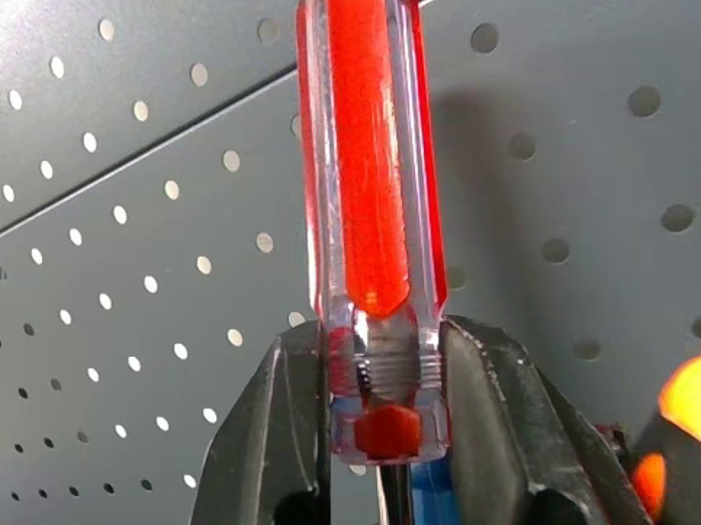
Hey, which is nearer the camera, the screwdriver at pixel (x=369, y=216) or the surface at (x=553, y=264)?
the screwdriver at pixel (x=369, y=216)
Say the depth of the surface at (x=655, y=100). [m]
0.123m
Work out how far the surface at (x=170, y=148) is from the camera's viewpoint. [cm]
18.1cm
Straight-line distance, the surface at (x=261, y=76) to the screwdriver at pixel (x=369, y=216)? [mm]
85mm
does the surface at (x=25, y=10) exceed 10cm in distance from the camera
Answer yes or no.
yes
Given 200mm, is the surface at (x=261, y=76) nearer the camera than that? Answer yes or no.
yes
